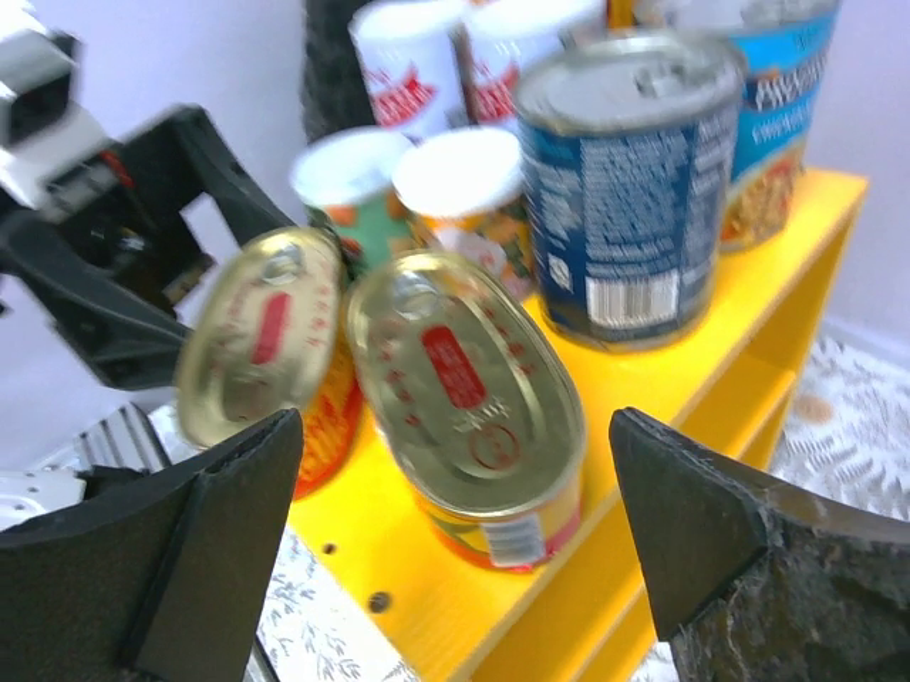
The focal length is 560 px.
If depth keying removed only the more distant of the blue can near (627, 120) and the white-lidded can near (403, 39), would the white-lidded can near (403, 39) disappear from the picture? -> Yes.
Which way in the image should the white-lidded can near (403, 39) be dragged so it ends up nearer the blue can near (627, 120), right or left? -> Right.
To make space for a caption beside the white-lidded can near (403, 39), away from the blue can near (627, 120), should the image be padded on the right or left edge? -> Left.
